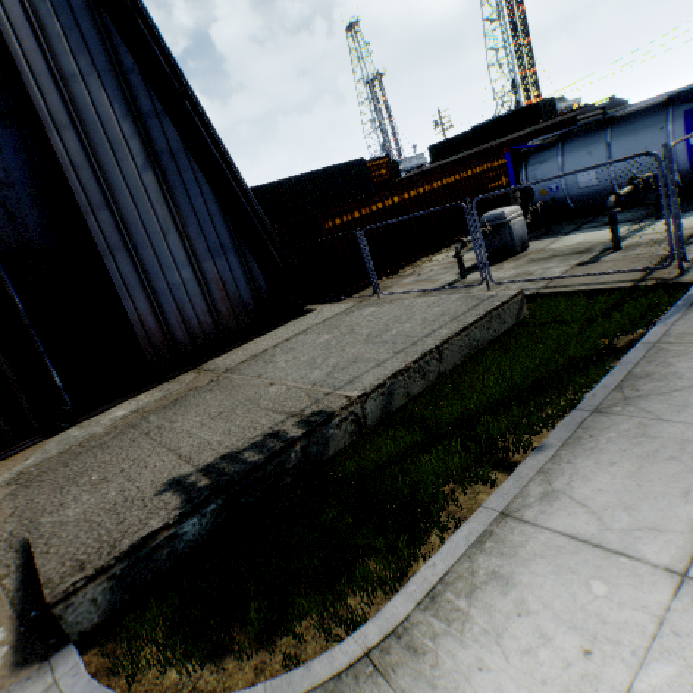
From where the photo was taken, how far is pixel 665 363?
5.80 metres

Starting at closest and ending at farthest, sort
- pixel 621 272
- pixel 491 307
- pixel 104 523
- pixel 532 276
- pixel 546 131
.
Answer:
pixel 104 523 → pixel 491 307 → pixel 621 272 → pixel 532 276 → pixel 546 131

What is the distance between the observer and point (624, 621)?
302 cm

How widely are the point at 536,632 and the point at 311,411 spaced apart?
12.3 feet

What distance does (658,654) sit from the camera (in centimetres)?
280

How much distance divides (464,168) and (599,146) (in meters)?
5.61

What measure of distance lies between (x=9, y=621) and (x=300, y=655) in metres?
3.11

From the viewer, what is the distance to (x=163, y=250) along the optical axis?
1074 centimetres

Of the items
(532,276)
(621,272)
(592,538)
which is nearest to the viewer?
(592,538)

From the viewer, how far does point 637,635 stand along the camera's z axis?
2928 mm

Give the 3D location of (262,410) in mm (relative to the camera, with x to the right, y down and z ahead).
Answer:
(-1281, 939, 6943)

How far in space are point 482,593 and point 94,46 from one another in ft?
39.8

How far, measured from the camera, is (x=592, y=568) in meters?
3.44

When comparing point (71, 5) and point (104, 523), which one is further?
point (71, 5)

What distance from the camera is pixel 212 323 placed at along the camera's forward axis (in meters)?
11.6

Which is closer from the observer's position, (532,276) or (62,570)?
(62,570)

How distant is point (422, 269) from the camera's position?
664 inches

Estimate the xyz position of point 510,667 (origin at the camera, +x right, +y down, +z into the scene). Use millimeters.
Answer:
(985, 1950, 2949)

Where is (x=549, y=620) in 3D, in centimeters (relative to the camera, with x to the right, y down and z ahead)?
(131, 178, 316)

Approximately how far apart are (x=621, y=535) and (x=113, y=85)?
39.1 feet

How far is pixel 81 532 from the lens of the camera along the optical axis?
5059 mm

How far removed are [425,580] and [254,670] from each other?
4.88ft

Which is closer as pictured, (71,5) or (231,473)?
(231,473)
